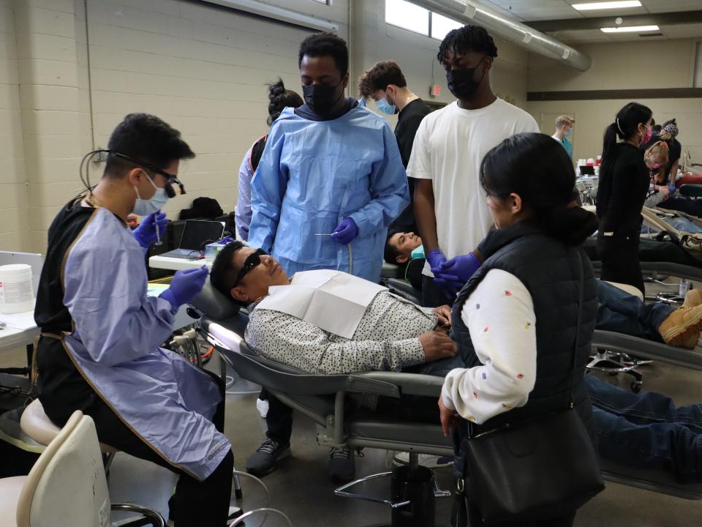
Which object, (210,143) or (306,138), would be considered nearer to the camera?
(306,138)

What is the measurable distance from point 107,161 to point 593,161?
8470 mm

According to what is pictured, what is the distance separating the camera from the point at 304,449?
2779 mm

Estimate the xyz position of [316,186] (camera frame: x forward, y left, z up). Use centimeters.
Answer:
(234, 12, 27)

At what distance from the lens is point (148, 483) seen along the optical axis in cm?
251

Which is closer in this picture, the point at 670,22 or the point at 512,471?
the point at 512,471

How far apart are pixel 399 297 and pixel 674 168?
5364 mm

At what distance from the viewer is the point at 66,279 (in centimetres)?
153

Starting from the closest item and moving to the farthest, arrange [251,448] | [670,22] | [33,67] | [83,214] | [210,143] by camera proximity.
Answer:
1. [83,214]
2. [251,448]
3. [33,67]
4. [210,143]
5. [670,22]

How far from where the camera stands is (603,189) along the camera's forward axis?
3510mm

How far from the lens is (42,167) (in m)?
4.19

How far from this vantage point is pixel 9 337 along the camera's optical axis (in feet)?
6.72

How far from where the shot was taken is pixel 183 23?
526 cm

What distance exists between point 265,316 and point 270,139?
0.76 m

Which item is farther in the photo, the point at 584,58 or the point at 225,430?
the point at 584,58

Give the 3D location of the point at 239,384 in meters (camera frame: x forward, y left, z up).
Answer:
(3.53, 0.60, -0.65)

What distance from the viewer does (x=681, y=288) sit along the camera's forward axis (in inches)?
219

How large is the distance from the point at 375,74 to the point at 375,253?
5.00 ft

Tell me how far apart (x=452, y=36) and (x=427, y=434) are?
1346 millimetres

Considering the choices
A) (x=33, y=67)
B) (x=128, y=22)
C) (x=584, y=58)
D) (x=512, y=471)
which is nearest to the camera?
(x=512, y=471)

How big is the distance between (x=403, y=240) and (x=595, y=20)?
865cm

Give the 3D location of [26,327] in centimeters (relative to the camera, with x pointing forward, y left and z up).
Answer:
(213, 105, -21)

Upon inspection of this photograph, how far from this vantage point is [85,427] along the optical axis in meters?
1.21
